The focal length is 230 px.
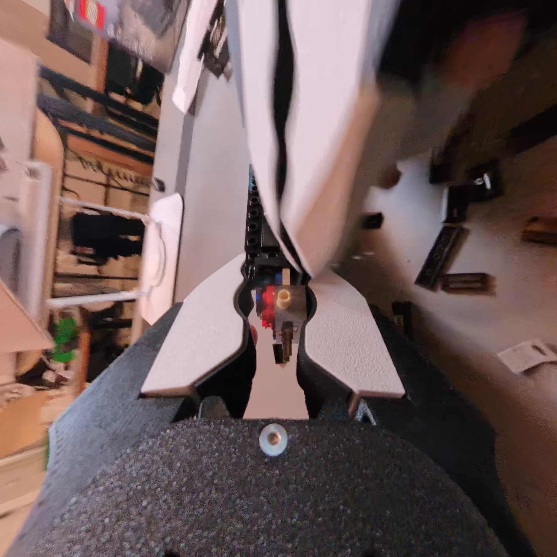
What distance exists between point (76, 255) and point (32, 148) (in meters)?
1.994

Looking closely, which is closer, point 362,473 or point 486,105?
point 362,473

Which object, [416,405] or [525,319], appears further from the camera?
[525,319]

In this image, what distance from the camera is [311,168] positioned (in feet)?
0.189

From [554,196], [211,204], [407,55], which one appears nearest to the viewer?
[407,55]

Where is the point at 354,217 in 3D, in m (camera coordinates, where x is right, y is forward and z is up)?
(0.021, 0.063, 0.017)

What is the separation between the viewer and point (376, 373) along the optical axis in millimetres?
67

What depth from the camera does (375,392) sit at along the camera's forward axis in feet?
0.205

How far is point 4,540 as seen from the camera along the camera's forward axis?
10.531 ft

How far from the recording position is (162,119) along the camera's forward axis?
466 millimetres

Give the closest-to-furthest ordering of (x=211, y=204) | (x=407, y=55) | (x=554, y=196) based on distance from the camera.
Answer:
(x=407, y=55), (x=554, y=196), (x=211, y=204)

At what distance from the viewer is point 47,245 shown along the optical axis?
0.910ft

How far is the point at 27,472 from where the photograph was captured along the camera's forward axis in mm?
3482

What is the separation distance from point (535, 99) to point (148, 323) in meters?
0.503

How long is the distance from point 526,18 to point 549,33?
80 mm

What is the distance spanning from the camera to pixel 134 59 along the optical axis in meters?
1.480

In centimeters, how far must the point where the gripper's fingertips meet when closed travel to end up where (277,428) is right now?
10.2

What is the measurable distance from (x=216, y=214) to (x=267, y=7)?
9.04 inches

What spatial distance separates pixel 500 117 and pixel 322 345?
0.408 ft

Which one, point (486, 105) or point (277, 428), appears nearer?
point (277, 428)

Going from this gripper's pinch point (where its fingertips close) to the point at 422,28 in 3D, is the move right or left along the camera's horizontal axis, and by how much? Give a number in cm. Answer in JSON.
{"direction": "right", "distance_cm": 2.4}

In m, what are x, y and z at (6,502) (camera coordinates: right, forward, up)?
(-3.623, 3.116, -2.988)

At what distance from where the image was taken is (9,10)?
268.0 cm

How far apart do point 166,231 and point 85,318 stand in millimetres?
1661

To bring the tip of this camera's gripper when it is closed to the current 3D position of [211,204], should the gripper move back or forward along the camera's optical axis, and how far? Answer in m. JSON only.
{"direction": "forward", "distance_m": 0.148}

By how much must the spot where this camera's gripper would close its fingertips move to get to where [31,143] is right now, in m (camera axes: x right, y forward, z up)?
(-0.266, 0.109, 0.136)

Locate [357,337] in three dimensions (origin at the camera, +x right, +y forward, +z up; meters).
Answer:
(0.027, 0.078, -0.020)
